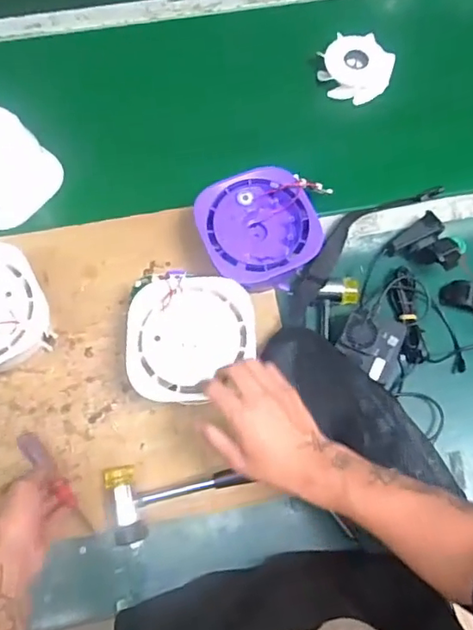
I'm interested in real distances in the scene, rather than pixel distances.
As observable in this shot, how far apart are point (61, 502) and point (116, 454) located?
7.8 cm

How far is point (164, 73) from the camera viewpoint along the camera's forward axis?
0.94 meters

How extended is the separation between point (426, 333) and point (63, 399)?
18.33 inches

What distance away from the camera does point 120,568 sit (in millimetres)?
646

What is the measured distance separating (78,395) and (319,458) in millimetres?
343

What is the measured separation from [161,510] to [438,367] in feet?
1.25

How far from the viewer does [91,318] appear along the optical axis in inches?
29.10

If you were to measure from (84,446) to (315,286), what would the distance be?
1.138ft

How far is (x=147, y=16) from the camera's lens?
88.4 cm

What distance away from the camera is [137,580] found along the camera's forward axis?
2.113 feet

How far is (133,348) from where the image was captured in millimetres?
615

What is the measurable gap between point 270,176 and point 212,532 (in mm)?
429

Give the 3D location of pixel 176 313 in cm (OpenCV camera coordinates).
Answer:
(-6.8, -0.3, 62.8)

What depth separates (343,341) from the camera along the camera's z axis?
66.3cm

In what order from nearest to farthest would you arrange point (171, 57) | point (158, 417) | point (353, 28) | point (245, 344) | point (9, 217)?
point (245, 344), point (158, 417), point (9, 217), point (171, 57), point (353, 28)

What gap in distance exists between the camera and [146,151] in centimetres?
101.1

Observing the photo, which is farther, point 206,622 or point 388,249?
point 388,249

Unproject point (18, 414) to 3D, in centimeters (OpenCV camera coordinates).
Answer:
(-26.7, 12.1, 69.2)

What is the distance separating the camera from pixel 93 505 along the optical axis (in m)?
0.66

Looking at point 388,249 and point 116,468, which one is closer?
point 116,468

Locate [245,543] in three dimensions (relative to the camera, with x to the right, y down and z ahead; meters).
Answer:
(0.011, 0.256, 0.643)

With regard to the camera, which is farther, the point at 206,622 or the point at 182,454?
the point at 182,454

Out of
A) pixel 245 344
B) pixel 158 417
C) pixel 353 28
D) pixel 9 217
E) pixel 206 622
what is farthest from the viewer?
pixel 353 28
